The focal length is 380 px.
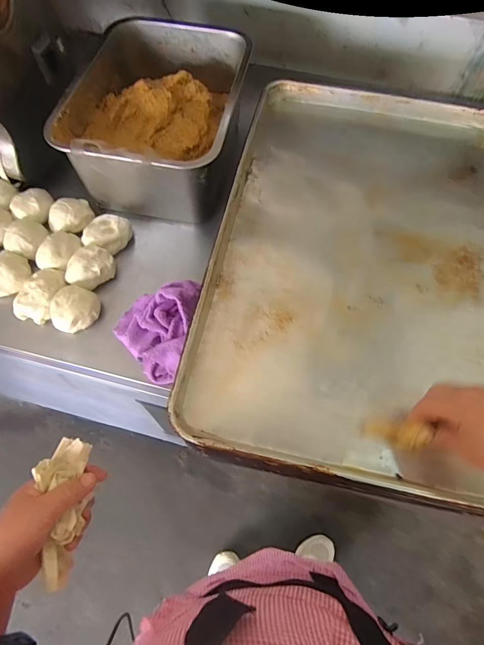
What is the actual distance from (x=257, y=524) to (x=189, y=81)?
3.906ft

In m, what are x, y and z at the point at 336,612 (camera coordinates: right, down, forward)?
(0.080, 0.246, 0.325)

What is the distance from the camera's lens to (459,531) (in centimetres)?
114.7

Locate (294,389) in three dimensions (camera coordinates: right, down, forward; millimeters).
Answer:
(61, 79, 448)

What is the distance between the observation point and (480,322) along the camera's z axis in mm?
481

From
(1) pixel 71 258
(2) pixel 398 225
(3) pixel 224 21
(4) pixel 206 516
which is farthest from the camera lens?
(4) pixel 206 516

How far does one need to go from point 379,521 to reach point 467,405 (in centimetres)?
103.4

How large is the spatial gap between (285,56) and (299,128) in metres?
0.416

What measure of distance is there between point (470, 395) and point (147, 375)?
1.300ft

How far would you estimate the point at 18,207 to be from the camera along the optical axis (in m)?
0.655

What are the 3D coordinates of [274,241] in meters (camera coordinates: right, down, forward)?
(0.045, -0.112, 0.532)

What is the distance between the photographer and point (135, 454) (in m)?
1.286

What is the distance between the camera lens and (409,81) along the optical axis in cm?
87.7

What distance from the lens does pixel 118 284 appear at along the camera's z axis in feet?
2.078

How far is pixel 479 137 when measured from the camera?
2.046 ft

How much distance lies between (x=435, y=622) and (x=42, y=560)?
123.3 centimetres

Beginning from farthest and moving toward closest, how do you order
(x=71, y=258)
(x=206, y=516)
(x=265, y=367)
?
(x=206, y=516), (x=71, y=258), (x=265, y=367)

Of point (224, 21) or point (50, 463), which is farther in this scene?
point (224, 21)

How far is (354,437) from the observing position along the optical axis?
42.0 centimetres

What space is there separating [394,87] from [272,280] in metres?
0.710

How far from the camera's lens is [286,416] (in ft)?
1.429

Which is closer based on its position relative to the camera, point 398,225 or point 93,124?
point 398,225

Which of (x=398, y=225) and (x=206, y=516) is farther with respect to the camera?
(x=206, y=516)
